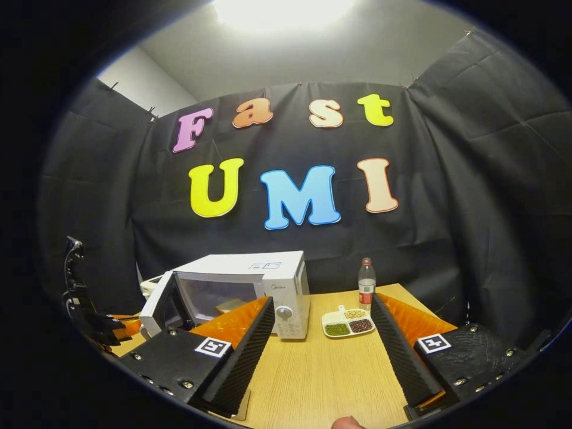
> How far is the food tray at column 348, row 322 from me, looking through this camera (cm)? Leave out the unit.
48.0
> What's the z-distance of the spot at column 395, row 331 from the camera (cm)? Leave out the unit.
7.4
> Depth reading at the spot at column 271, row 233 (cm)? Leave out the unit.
86.4
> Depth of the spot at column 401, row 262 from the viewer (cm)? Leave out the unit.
75.2
